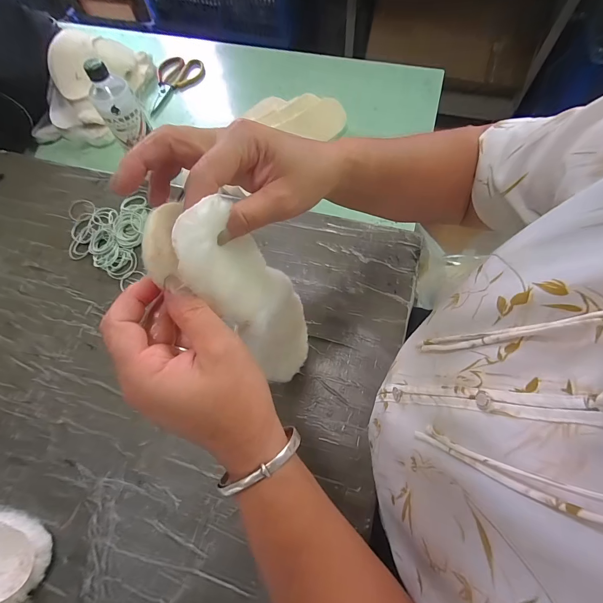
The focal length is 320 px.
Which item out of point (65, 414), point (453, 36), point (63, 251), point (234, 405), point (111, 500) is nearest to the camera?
point (234, 405)

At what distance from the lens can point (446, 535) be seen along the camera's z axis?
0.696 feet

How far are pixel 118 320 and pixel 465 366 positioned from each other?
0.248 m

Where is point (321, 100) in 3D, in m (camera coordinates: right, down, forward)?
(0.038, -0.388, 0.614)

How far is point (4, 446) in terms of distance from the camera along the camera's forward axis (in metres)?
0.419

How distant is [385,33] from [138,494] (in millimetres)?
1559

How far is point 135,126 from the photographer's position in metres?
0.541

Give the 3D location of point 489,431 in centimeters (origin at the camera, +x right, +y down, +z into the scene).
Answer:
(13.2, 9.1, 22.3)

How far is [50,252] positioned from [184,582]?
508mm

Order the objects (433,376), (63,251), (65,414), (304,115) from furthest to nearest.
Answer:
(304,115), (63,251), (65,414), (433,376)

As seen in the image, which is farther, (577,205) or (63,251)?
(63,251)

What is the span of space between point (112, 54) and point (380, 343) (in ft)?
2.782

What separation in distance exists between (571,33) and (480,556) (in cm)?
160.9

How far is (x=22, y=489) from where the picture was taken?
39.6cm

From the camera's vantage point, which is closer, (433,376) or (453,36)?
(433,376)

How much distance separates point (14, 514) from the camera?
379mm

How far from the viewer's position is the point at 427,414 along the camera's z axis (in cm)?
26.8

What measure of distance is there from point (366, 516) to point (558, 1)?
63.53 inches

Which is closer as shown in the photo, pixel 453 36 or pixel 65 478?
pixel 65 478

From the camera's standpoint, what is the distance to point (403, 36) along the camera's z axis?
3.887 feet

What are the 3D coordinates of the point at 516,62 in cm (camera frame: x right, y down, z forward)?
(83.6, -93.1, 123.5)

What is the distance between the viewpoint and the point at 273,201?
0.215 m

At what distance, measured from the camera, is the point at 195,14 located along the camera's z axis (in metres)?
1.332
